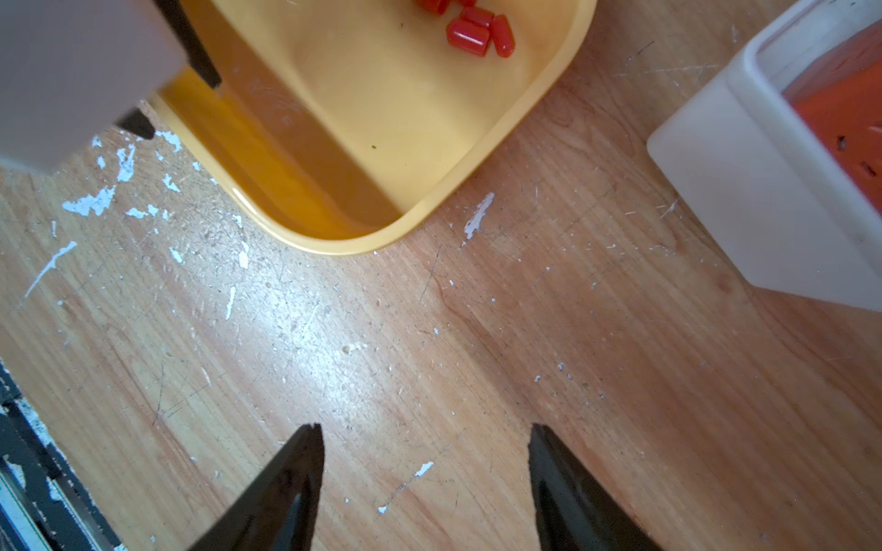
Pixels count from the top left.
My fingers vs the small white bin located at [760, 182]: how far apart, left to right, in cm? Right: 12.6 centimeters
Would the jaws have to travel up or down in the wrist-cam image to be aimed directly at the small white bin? Up
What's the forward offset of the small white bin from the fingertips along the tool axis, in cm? Approximately 5.9 centimeters
